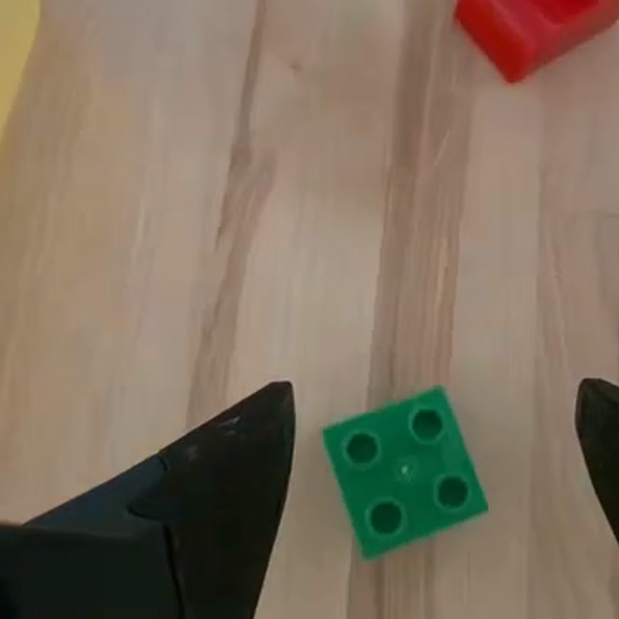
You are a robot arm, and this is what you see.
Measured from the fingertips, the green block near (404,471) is 21 millimetres away.
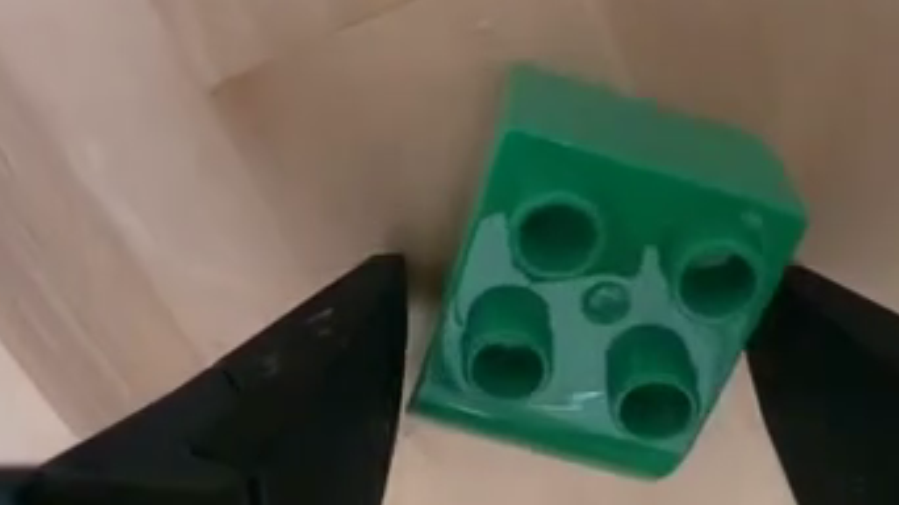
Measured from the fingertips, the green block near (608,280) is 22 millimetres away.
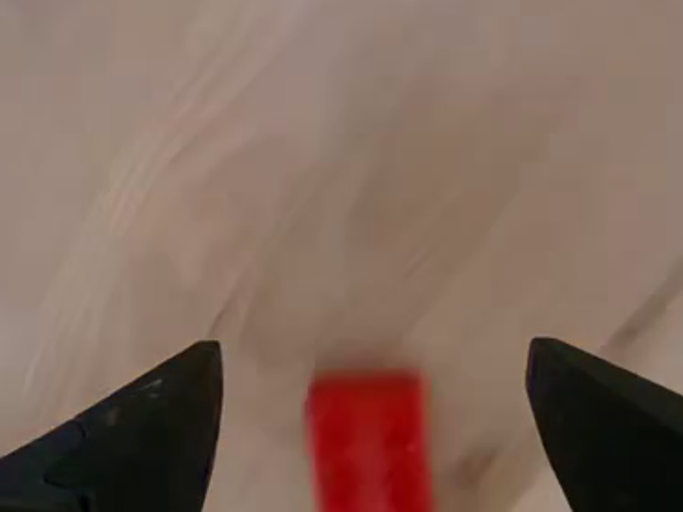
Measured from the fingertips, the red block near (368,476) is 66 millimetres away.
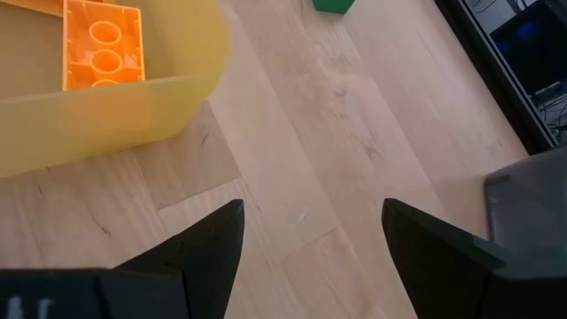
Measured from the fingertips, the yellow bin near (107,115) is 79 millimetres away.
